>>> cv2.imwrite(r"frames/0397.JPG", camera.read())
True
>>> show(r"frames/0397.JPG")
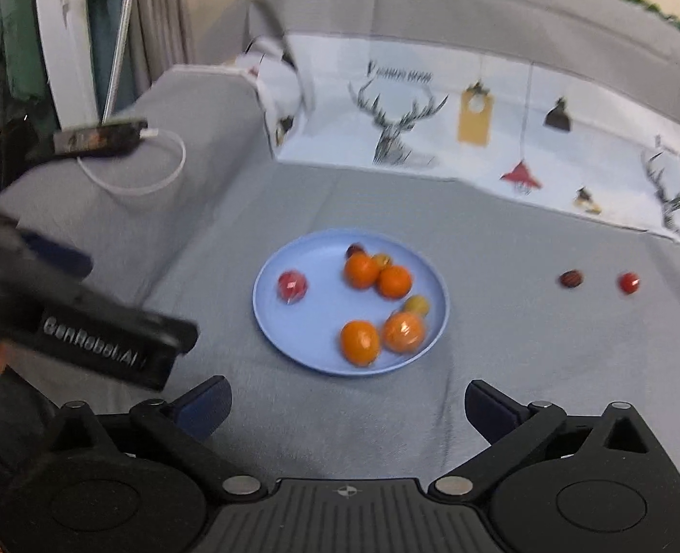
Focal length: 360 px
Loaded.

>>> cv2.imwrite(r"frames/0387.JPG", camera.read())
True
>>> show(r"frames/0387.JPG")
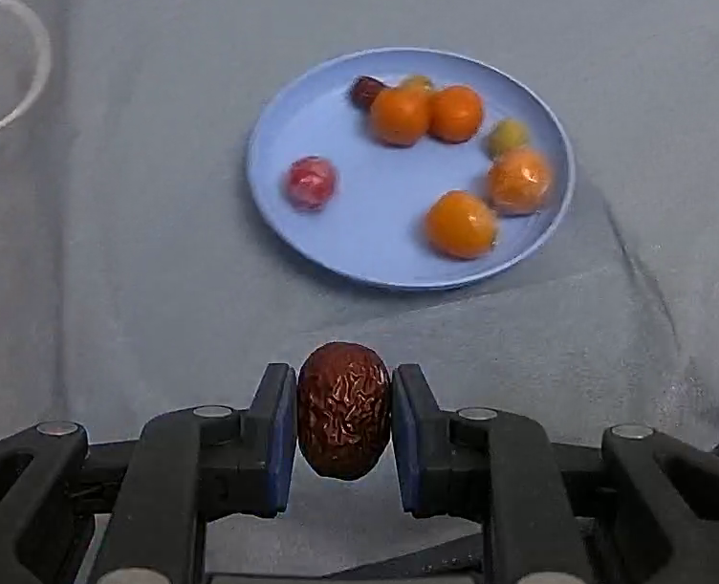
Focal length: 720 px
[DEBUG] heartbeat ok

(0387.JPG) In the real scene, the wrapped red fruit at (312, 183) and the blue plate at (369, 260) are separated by 5.7cm, point to point.
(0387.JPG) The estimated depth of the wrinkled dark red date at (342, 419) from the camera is 14.0cm.
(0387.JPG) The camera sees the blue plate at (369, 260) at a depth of 41.1cm.
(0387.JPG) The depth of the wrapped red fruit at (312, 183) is 41.5cm.
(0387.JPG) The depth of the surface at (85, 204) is 44.0cm.
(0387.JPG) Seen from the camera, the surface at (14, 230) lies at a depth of 34.6cm.
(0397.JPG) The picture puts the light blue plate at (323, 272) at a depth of 40.9cm.
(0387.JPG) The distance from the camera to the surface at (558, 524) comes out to 7.6cm.
